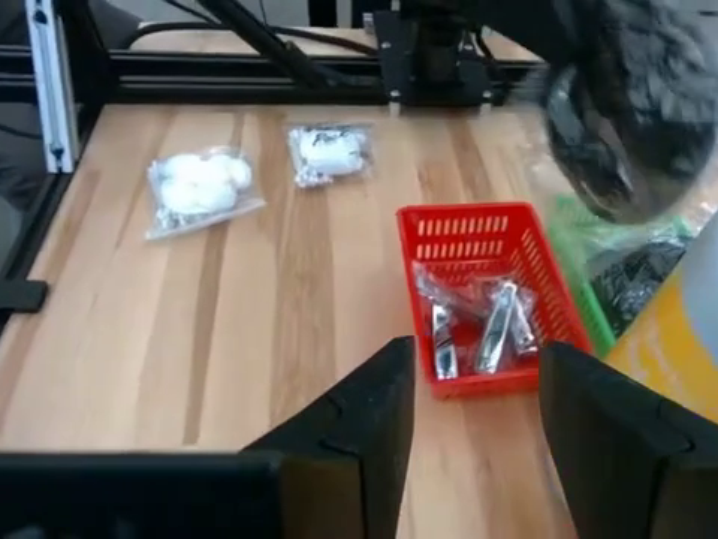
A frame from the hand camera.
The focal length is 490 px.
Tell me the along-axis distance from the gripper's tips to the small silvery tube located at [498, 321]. 237 millimeters
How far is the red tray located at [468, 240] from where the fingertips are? 307 millimeters
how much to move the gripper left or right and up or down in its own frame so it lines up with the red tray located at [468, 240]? right: 20 millimeters, down: 65 millimeters
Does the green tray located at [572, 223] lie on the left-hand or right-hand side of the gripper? right
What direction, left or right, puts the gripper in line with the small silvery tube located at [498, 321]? right
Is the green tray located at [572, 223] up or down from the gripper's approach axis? down
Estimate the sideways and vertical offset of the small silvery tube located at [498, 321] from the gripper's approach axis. right: 40 millimeters, down: 109 millimeters
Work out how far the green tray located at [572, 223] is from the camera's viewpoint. 424 millimeters
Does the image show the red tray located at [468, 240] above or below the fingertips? above
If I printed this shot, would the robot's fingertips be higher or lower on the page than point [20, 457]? higher
